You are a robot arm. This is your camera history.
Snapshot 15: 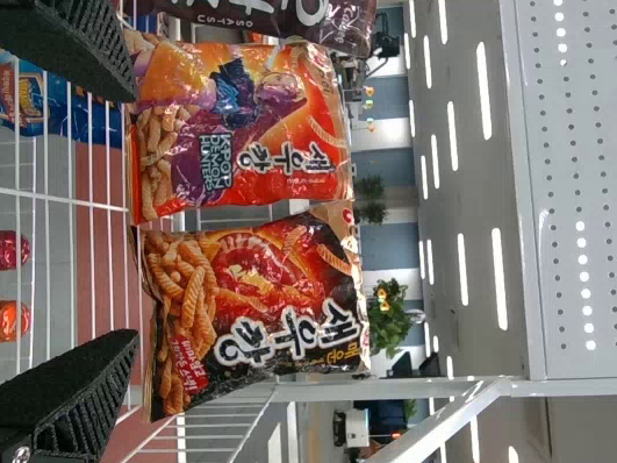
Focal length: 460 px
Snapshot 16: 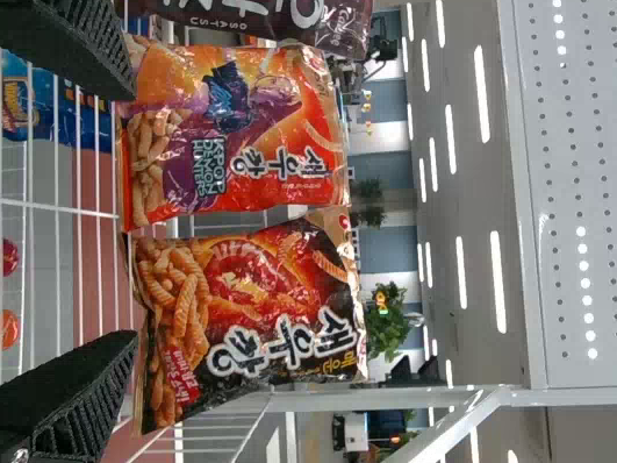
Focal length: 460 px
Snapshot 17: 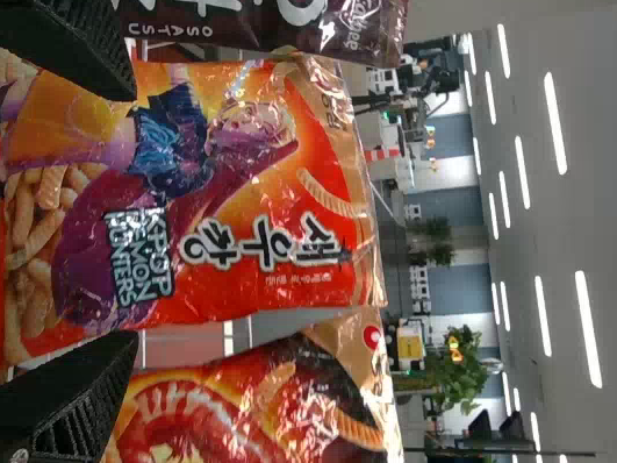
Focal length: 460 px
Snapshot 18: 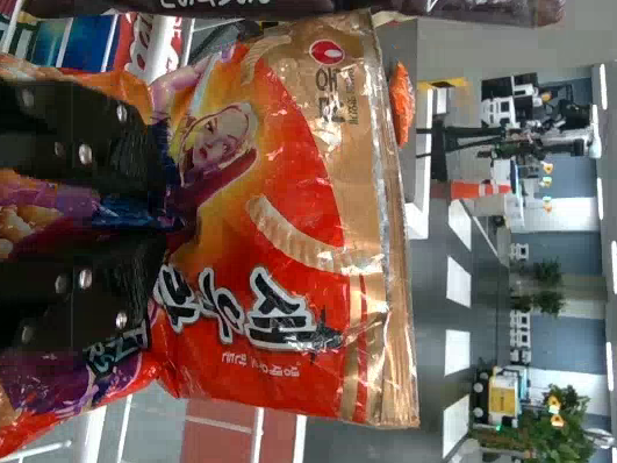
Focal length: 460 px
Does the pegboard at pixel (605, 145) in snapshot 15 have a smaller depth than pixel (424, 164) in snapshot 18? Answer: Yes
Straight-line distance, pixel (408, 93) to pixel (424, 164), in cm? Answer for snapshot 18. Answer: 100.2
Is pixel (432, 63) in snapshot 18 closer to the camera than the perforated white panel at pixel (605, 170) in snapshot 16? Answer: No
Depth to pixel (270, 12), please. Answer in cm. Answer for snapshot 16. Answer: 42.4
